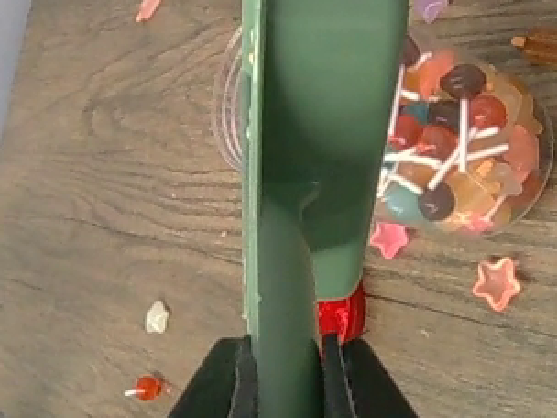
**Question:** How far does the camera sit from the spot at pixel x=367, y=189? Report lengths in centimetres. No need to be exact.
**Answer:** ~12 centimetres.

**Question:** How far does the camera sit from the spot at pixel x=48, y=32? Report lengths in centimetres. No need to be exact.
**Answer:** ~75 centimetres.

**Question:** How far does the camera sit from the spot at pixel x=312, y=32? Report lengths in centimetres. No need to be exact.
**Answer:** ~10 centimetres.

**Question:** How far does the camera sit from the spot at pixel x=327, y=415? Report lengths in centimetres. No need to be exact.
**Answer:** ~8 centimetres.

**Question:** How far does the camera sit from the spot at pixel x=81, y=186? Report lengths in centimetres. No need to be exact.
**Answer:** ~62 centimetres.

**Question:** How far does the camera sit from the spot at pixel x=554, y=380? Report lengths in centimetres. No need to be exact.
**Answer:** ~28 centimetres.

**Question:** Range to the spot at pixel x=121, y=406? Report lengths in centimetres. No need to be exact.
**Answer:** ~51 centimetres.

